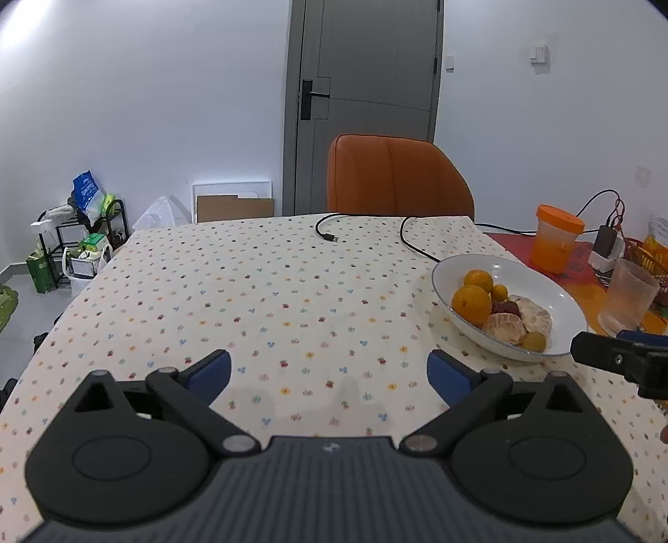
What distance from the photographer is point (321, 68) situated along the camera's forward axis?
1.401 meters

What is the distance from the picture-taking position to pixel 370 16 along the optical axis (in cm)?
126.6

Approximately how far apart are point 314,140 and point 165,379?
1718 mm

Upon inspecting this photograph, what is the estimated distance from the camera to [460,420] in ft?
0.220

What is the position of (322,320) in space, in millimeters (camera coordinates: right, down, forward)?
(-9, 43, 323)

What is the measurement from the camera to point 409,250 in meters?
0.490

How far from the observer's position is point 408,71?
1.466 metres

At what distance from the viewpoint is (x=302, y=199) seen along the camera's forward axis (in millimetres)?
1763

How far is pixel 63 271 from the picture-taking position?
1233 millimetres

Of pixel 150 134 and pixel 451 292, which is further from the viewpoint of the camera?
pixel 150 134

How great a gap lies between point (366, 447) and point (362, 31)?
189.2 cm

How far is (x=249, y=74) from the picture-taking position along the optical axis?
1366 millimetres

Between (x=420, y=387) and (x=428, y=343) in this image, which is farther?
(x=428, y=343)

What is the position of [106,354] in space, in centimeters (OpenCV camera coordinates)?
(-22.3, 7.5, 24.3)

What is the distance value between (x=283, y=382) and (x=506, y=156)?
1325 mm

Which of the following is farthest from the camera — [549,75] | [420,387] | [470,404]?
[549,75]

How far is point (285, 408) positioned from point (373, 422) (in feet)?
0.223
